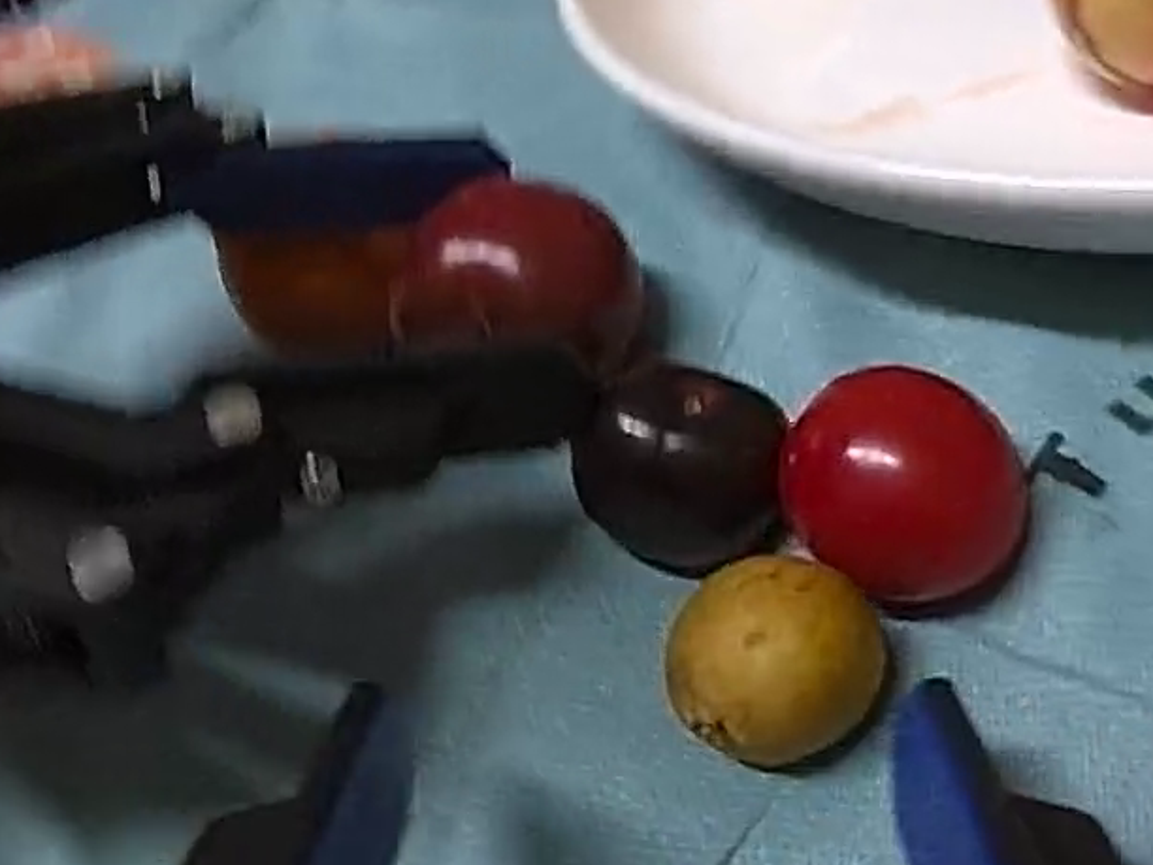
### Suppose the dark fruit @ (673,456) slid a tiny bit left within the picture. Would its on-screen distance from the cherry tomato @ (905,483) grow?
yes

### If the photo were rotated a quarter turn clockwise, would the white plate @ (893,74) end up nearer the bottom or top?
bottom

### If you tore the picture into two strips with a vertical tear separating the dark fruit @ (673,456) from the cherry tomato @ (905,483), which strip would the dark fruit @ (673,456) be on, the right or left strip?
left

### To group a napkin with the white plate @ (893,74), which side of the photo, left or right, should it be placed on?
right

